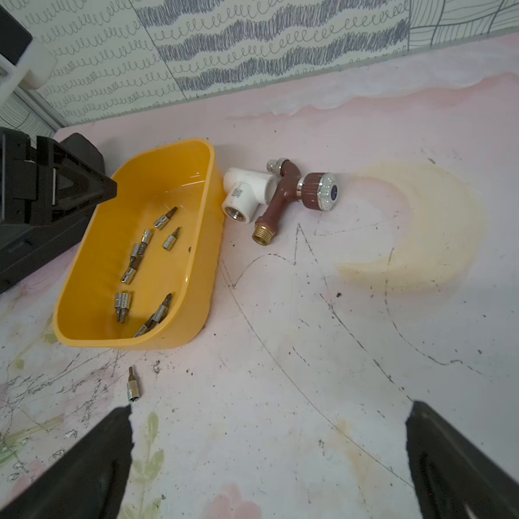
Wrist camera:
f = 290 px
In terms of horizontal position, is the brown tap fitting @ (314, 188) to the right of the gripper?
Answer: Yep
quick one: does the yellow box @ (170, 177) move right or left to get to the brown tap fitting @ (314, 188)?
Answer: right
